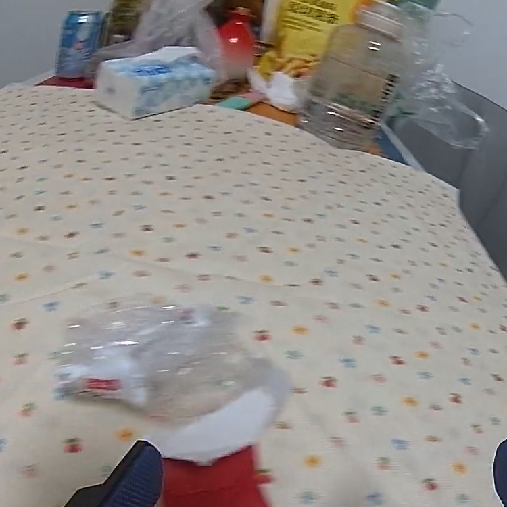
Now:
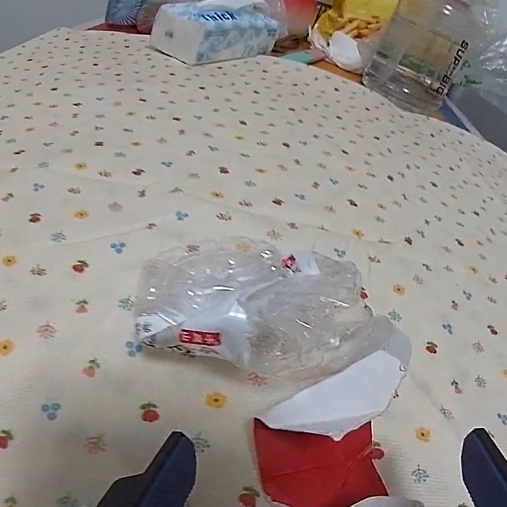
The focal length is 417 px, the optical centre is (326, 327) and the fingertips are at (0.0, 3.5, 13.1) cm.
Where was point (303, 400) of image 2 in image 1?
[187, 434]
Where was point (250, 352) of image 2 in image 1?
[145, 395]
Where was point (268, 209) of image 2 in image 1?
[183, 262]
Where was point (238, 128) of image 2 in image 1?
[166, 183]
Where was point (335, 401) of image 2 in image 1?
[213, 434]
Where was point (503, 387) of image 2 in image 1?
[404, 414]
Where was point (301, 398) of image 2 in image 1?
[186, 432]
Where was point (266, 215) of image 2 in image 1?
[181, 268]
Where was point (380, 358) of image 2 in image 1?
[255, 397]
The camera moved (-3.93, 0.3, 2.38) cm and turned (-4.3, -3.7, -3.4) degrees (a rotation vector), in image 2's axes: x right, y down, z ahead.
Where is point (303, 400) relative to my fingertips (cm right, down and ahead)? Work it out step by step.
Same point in image 1: (187, 434)
Lens distortion: too large to triangulate
Estimated depth ≈ 13.8 cm
Right of the camera = (x − centre x) × depth / focal length = (303 − 326) × 13.8 / 417 = -0.8 cm
Down from the camera = (y − centre y) × depth / focal length = (400 − 327) × 13.8 / 417 = 2.4 cm
From the fingertips = (right, down, depth) − fingertips = (-0.8, 2.4, 13.8) − (0.0, 3.5, 13.1) = (-0.8, -1.1, 0.7) cm
Between the fingers? maybe
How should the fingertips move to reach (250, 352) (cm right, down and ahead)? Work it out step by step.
Same point in image 1: (145, 395)
Lens distortion: too large to triangulate
Estimated depth ≈ 13.8 cm
Right of the camera = (x − centre x) × depth / focal length = (250 − 326) × 13.8 / 417 = -2.5 cm
Down from the camera = (y − centre y) × depth / focal length = (352 − 327) × 13.8 / 417 = 0.8 cm
From the fingertips = (right, down, depth) − fingertips = (-2.5, 0.8, 13.8) − (0.0, 3.5, 13.1) = (-2.5, -2.7, 0.7) cm
Between the fingers? no
